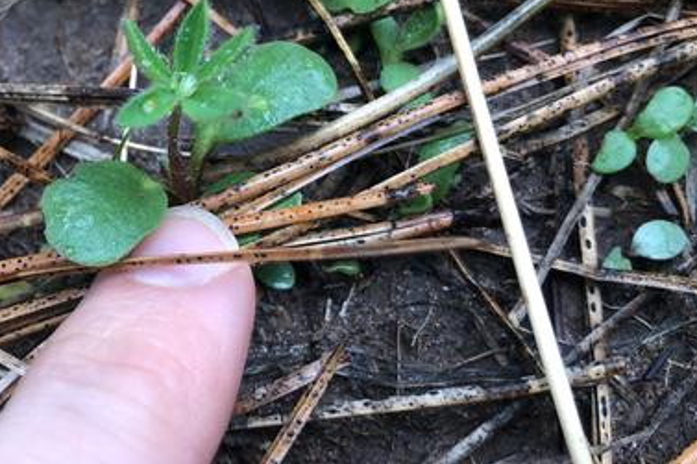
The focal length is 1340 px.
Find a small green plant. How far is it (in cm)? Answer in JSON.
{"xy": [178, 97], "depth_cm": 12.7}
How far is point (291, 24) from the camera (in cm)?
15.6
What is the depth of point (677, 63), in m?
0.145
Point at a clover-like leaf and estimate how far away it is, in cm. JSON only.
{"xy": [274, 89], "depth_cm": 13.2}
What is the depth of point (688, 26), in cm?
14.5
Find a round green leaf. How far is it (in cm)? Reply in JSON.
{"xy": [100, 211], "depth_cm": 13.1}
